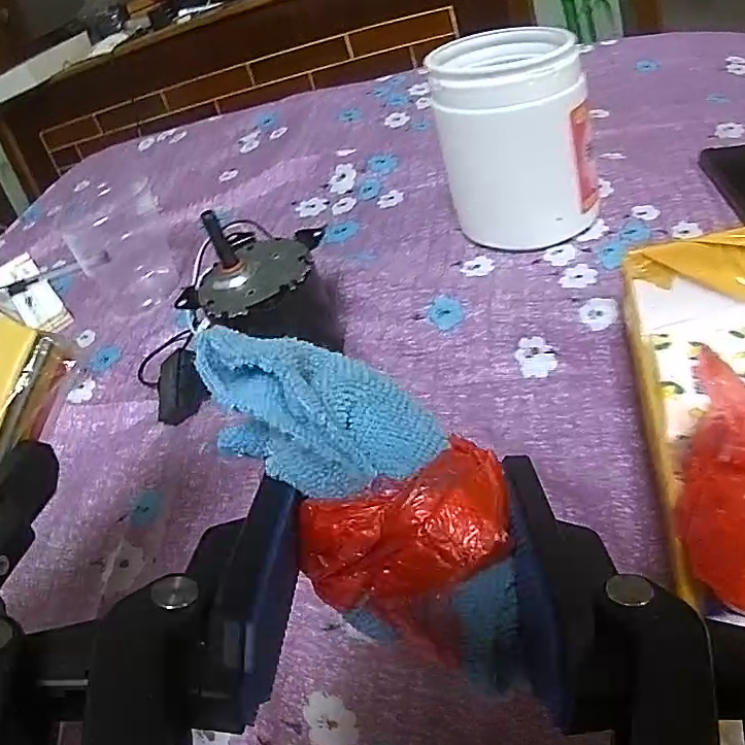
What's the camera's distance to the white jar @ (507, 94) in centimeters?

about 29.7 centimetres

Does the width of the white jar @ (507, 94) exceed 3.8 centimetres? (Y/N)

Y

